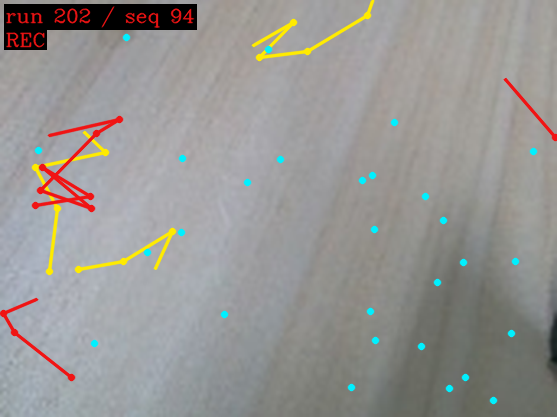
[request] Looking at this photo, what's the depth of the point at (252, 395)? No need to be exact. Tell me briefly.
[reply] About 0.10 metres.
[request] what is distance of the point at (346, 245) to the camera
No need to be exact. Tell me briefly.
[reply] Looks like 0.11 metres.
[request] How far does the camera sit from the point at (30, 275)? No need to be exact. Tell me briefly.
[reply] Looks like 0.10 metres.
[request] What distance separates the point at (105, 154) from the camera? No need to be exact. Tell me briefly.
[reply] 0.11 metres from the camera.
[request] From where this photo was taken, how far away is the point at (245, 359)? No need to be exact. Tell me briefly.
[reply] Around 0.10 metres.
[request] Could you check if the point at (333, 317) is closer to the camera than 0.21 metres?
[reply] Yes
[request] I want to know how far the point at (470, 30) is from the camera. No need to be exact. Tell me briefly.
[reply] About 0.13 metres.
